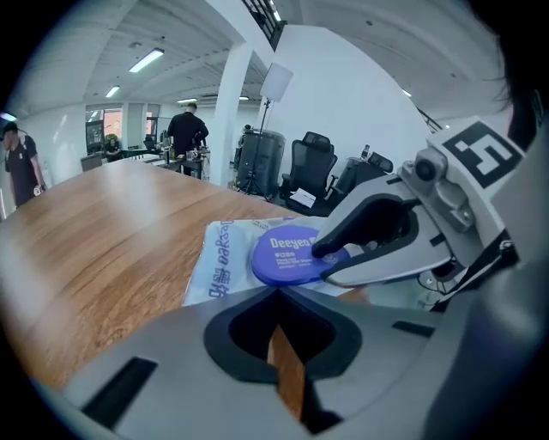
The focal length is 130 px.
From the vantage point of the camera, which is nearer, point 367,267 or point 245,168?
point 367,267

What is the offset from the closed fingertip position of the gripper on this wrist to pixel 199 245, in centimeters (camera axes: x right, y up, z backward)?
(-10.3, 2.3, -3.5)

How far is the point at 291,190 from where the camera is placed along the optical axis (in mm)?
1537

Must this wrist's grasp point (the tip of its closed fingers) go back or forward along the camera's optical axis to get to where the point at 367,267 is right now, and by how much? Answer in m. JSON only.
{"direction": "back", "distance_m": 0.029}

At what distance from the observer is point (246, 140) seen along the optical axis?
167.2cm

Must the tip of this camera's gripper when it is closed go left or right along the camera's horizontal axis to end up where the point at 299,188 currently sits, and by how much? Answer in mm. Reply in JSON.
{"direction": "right", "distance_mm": 261}

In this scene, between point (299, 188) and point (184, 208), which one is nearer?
point (184, 208)

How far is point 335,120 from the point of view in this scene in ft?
5.909

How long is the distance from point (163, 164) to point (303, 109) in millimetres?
2291

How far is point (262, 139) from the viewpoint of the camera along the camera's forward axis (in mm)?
1632

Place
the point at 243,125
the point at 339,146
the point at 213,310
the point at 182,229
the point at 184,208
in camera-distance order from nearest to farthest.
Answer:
the point at 213,310, the point at 182,229, the point at 184,208, the point at 339,146, the point at 243,125

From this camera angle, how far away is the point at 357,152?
1.939m

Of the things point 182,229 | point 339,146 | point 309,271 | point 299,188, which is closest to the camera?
point 309,271

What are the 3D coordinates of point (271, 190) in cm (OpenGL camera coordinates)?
(-8.2, 50.3, -212.2)

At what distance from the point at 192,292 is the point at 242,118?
5694 mm

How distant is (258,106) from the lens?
3654 millimetres

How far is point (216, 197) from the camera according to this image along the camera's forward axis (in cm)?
25.5

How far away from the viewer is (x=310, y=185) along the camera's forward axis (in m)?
1.582

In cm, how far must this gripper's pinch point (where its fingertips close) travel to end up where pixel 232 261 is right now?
5.4

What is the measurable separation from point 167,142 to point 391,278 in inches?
154.57

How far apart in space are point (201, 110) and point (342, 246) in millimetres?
6834

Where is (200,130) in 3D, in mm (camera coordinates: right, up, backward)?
(-1283, 1524, -1739)

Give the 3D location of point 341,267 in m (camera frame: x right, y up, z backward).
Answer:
(0.052, -0.038, -0.094)

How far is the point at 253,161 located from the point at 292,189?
29.12 inches

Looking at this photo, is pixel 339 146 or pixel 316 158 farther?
pixel 339 146

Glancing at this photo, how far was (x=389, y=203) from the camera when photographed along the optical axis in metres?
0.102

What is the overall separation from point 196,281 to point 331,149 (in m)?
1.892
